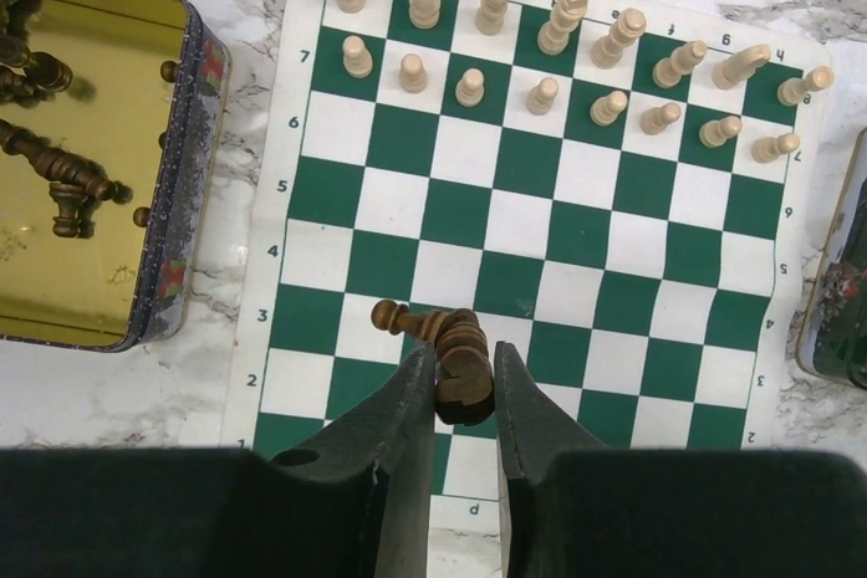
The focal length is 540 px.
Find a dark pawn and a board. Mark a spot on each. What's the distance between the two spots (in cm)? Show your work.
Dark pawn: at (50, 73), depth ≈ 27.3 cm
Board: at (610, 235), depth ≈ 32.7 cm
Gap across the image ≈ 30.8 cm
Depth gap = 32.7 - 27.3 = 5.4 cm
Straight-line distance = √(gap across the image² + depth gap²) = √(30.8² + 5.4²) = 31.3 cm
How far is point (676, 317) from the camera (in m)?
0.33
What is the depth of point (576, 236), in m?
0.32
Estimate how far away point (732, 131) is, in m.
0.31
